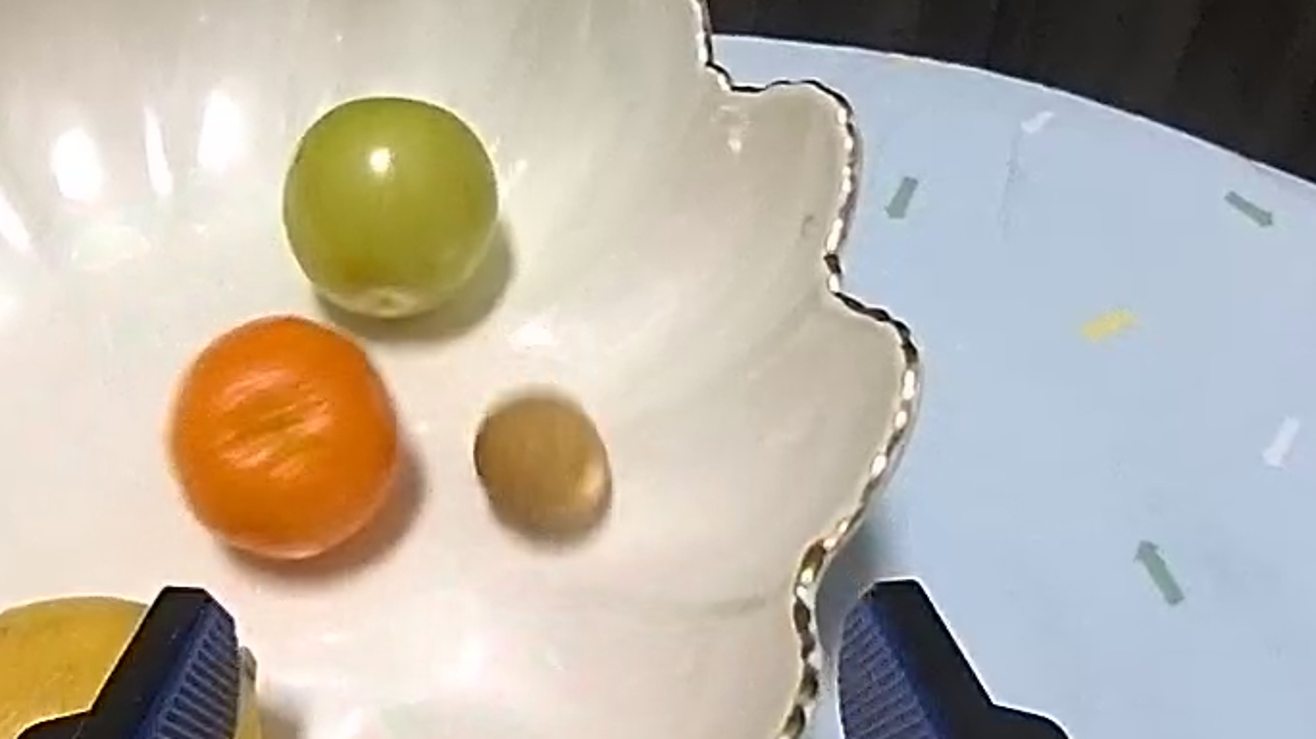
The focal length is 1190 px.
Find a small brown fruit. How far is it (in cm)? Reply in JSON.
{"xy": [543, 462], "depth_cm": 22.7}
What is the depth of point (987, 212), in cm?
29.3
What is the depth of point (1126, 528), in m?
0.23
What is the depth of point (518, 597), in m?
0.23
